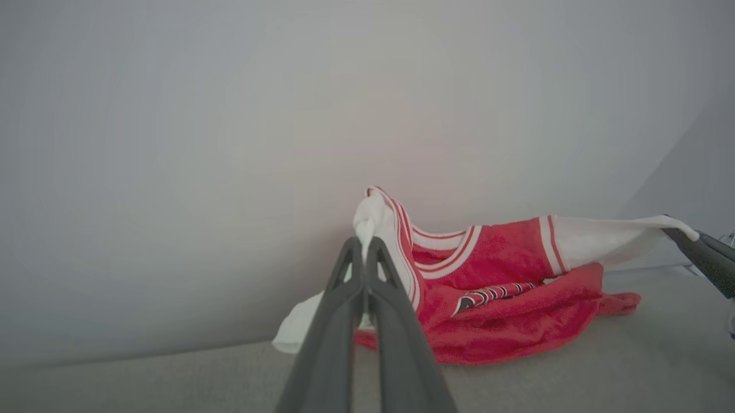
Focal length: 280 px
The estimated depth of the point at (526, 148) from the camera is 0.294 m.
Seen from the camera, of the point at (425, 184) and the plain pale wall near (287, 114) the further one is the point at (425, 184).
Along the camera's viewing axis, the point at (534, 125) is 0.279 m out.
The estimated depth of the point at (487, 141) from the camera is 0.274 m.
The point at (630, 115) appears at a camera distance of 0.312 m.
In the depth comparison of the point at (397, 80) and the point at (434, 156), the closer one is the point at (397, 80).
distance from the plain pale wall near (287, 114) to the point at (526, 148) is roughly 0.242 m
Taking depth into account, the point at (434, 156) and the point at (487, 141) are 0.057 m apart.
